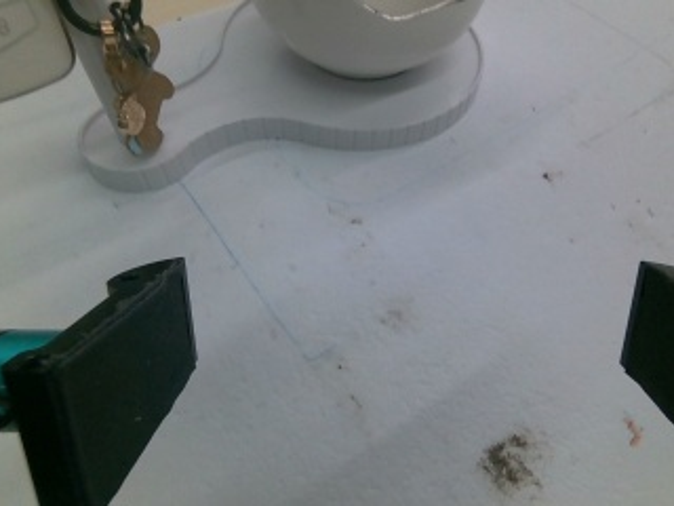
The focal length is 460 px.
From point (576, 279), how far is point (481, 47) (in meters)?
0.171

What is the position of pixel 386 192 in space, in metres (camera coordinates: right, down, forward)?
(0.027, -0.032, 0.244)

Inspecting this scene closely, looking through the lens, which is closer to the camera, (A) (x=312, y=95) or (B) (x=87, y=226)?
(B) (x=87, y=226)

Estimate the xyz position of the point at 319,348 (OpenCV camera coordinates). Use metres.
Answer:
(-0.007, 0.041, 0.197)

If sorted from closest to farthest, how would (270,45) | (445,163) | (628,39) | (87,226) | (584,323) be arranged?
1. (584,323)
2. (87,226)
3. (445,163)
4. (270,45)
5. (628,39)

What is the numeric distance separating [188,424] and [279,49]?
222mm

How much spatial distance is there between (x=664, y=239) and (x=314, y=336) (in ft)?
0.627

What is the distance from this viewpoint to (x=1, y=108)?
27.2cm

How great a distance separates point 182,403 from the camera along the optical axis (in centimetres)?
18.3

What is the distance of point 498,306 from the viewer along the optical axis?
209 millimetres

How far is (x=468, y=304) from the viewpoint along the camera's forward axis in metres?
0.209

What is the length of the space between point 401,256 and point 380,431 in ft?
0.271

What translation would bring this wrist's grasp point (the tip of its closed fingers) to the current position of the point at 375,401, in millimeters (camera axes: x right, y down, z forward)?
(0, 53, 73)

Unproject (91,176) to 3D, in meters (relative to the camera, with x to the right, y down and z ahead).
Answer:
(-0.128, -0.040, 0.246)

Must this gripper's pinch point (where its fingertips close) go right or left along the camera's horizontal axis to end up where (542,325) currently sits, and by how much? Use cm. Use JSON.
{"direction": "right", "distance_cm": 7.8}

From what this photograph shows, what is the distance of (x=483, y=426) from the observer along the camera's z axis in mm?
180

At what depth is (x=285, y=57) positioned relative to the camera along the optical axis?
28.2 cm

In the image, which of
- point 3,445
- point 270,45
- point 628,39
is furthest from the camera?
point 628,39

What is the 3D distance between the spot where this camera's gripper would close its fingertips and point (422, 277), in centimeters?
10.7

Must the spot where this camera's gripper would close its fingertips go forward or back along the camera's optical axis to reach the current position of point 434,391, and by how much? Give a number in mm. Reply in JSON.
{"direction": "forward", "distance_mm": 75}

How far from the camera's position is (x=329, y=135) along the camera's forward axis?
25.4 cm

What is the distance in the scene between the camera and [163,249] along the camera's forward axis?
0.222m

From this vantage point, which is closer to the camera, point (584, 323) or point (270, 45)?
point (584, 323)

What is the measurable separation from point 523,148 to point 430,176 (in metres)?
0.063

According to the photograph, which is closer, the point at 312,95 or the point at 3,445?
the point at 3,445

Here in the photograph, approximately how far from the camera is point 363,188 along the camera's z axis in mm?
246

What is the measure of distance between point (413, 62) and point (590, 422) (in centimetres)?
19.7
